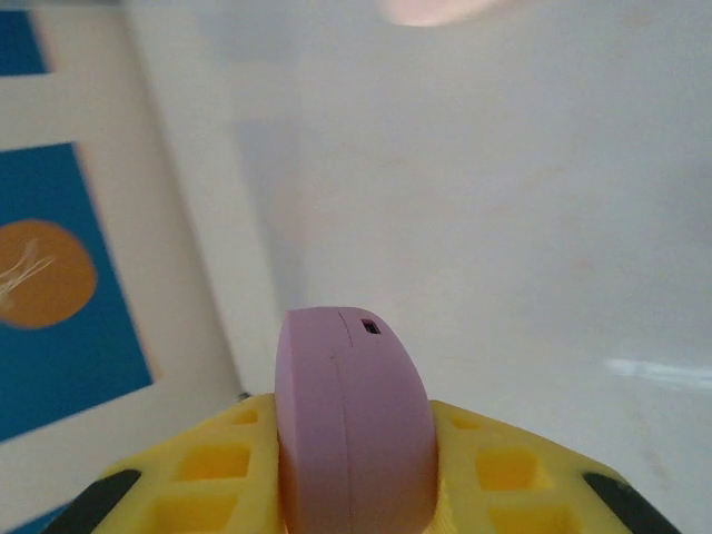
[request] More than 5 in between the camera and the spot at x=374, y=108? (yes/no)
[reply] yes
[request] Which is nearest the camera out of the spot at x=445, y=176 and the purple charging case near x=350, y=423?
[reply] the purple charging case near x=350, y=423
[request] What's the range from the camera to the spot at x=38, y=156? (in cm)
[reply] 66.5 cm
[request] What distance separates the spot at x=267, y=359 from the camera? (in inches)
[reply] 22.1 in
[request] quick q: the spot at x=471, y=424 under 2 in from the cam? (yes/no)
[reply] no
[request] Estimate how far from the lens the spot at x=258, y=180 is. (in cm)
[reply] 40.2 cm
